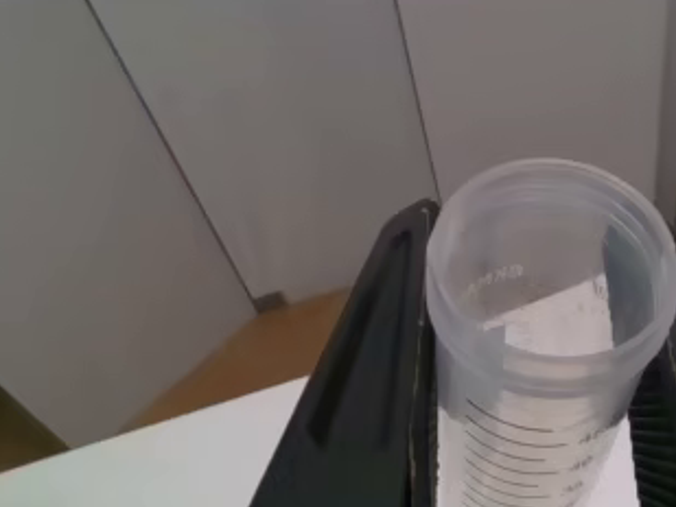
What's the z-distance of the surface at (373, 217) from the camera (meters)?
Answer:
~1.288 m.
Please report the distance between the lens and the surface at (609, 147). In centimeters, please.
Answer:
~96.1 cm.
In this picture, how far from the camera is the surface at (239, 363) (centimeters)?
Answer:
~136.4 cm.
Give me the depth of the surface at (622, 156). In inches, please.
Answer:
~37.7 in.
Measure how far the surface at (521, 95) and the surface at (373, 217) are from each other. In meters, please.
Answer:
~0.391 m.
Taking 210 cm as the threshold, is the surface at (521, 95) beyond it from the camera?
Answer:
No.
